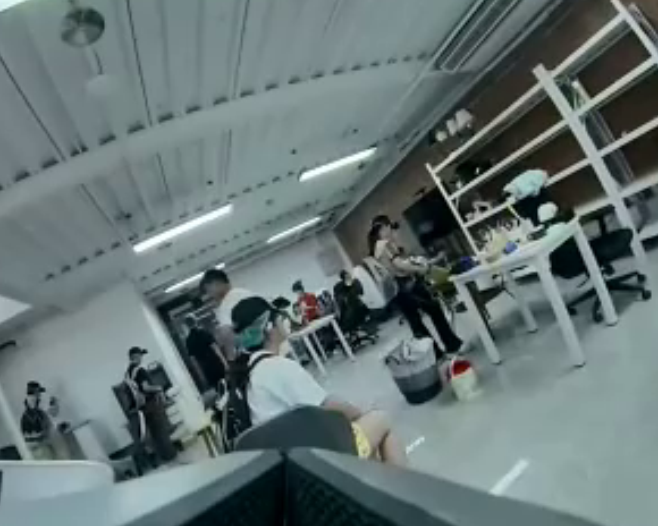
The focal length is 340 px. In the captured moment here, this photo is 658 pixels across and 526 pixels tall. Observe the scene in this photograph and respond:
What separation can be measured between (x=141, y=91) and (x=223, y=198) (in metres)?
2.548

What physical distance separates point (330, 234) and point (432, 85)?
8.866ft

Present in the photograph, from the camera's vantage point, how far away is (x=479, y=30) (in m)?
3.172

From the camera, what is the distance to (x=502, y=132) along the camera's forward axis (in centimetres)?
399.7

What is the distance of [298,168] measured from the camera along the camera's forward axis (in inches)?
198.52

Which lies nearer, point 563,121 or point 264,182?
point 563,121

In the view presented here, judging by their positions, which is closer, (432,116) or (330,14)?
(330,14)

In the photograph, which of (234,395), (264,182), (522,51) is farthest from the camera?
(264,182)

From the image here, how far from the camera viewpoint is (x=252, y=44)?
2328 millimetres

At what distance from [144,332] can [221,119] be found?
11.112 ft

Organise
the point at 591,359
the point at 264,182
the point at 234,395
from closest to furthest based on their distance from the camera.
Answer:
the point at 234,395, the point at 591,359, the point at 264,182

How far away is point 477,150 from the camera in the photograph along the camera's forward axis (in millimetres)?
4382

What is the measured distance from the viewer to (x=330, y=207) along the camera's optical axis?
555.3 centimetres

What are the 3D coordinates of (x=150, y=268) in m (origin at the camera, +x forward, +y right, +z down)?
(4.809, -2.719, 0.065)

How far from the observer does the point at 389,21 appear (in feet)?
9.310

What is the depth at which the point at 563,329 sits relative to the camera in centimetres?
186.5

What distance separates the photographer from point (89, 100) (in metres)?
1.889

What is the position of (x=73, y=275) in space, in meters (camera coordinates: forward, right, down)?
(3.895, -3.445, 0.133)

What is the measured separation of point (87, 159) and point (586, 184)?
4817 mm

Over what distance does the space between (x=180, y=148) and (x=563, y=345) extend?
361.4cm

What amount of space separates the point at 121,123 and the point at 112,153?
0.262m

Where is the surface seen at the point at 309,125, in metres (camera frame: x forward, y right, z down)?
(3.961, -0.209, -1.644)

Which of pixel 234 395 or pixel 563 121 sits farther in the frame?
pixel 563 121
